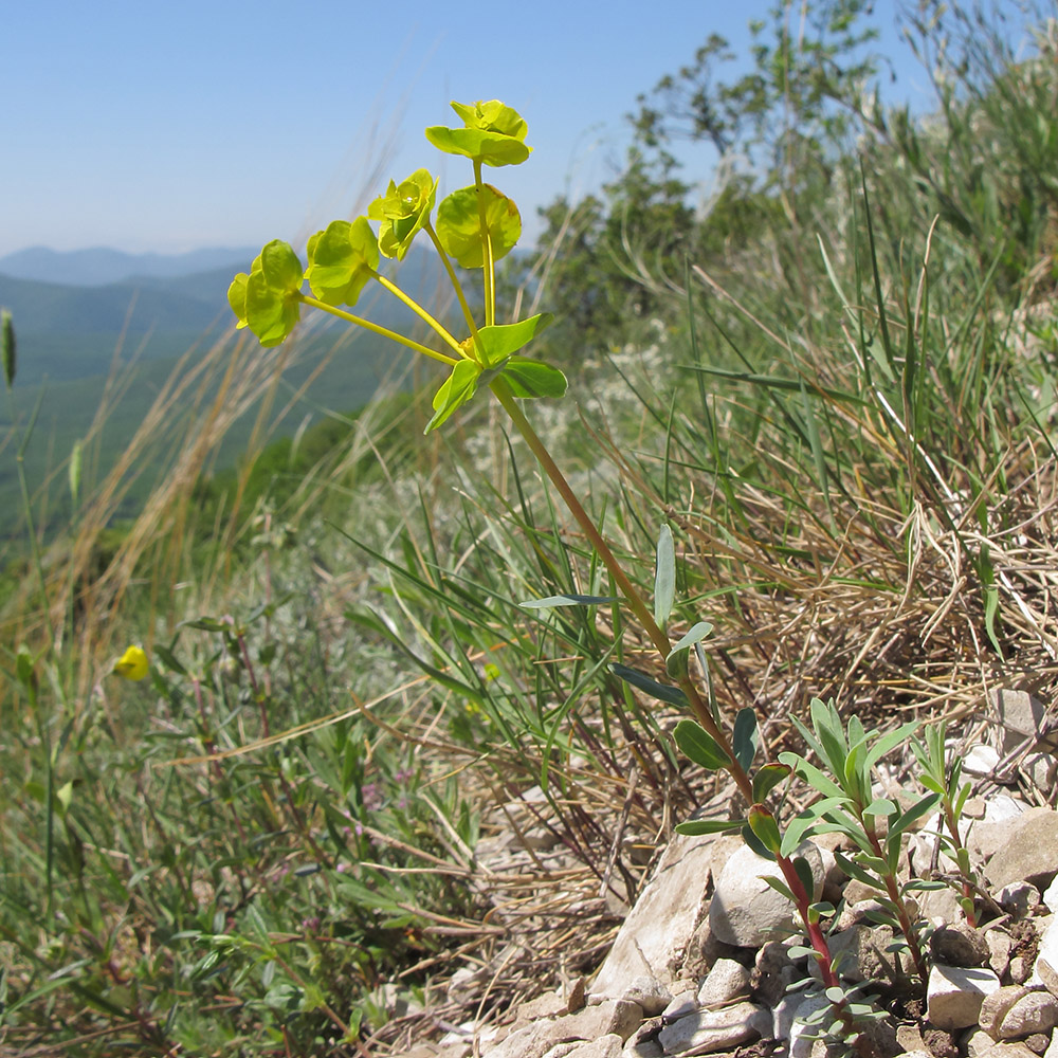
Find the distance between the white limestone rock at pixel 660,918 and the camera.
~53.1 centimeters
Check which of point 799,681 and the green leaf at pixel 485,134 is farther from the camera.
point 799,681
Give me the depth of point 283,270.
~42.9 centimeters
